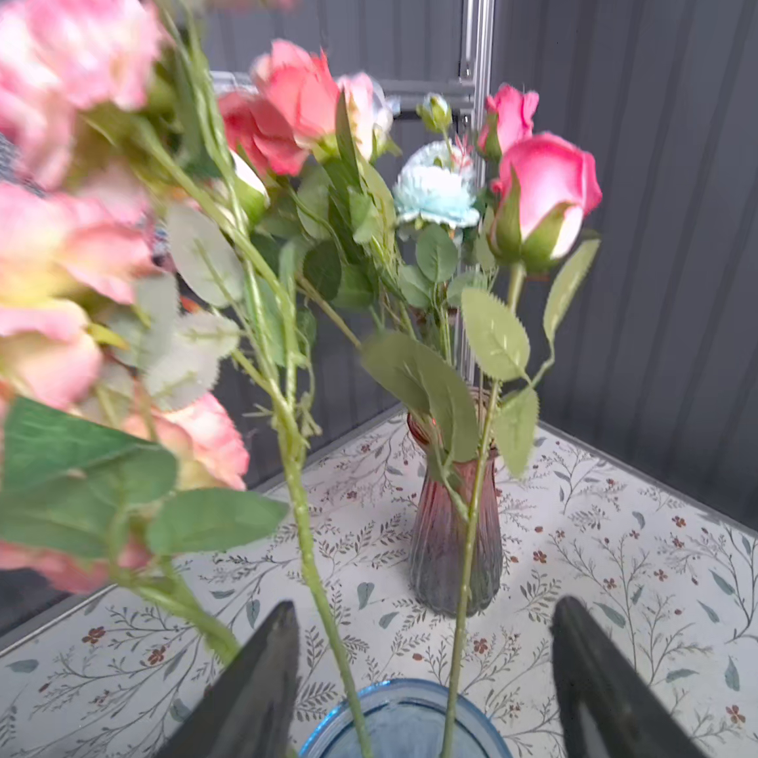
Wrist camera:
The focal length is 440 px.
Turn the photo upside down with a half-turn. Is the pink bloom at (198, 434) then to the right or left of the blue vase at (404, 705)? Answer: right
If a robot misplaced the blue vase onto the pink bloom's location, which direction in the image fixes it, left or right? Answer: right
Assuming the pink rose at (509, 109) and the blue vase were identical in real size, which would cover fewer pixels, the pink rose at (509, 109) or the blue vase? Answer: the pink rose
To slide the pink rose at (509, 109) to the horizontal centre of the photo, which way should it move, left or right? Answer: left
